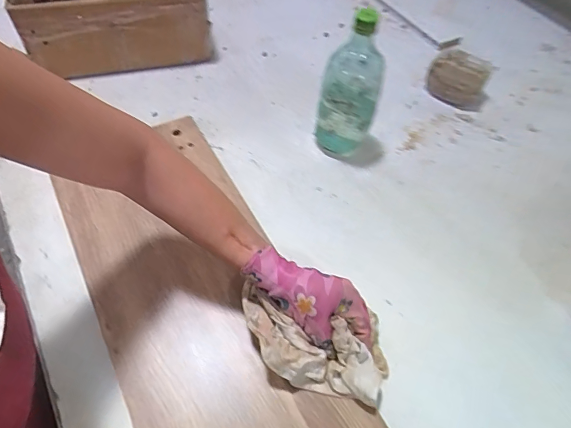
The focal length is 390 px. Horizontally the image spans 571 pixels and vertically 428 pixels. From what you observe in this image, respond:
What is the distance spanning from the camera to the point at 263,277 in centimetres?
40.6

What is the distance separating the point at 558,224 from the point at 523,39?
463 millimetres

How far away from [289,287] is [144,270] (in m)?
0.204

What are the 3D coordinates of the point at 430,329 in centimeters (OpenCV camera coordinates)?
(17.9, 14.4, 47.8)

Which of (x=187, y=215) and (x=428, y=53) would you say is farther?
(x=428, y=53)

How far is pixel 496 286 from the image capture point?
516mm

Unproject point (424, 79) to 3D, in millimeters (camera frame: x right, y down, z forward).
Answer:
(259, -248, 777)

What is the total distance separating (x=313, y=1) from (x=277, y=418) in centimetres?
89.5

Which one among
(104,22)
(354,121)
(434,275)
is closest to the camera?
(434,275)

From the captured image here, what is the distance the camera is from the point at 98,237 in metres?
0.514

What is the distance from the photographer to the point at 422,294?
0.507 metres

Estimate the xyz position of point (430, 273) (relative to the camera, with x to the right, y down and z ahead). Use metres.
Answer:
(0.191, 0.081, 0.522)

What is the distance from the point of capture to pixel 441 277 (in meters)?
0.521

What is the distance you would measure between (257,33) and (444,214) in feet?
1.800

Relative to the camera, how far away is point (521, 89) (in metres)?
0.770

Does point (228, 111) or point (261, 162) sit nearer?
point (261, 162)

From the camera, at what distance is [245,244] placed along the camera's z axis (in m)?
0.413

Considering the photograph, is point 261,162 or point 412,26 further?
point 412,26

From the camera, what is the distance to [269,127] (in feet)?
2.284

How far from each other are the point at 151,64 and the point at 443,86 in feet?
1.724

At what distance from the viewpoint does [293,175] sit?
62.1 cm

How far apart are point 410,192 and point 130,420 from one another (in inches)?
19.12

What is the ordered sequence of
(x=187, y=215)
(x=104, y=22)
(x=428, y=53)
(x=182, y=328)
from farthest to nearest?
(x=428, y=53) → (x=104, y=22) → (x=182, y=328) → (x=187, y=215)
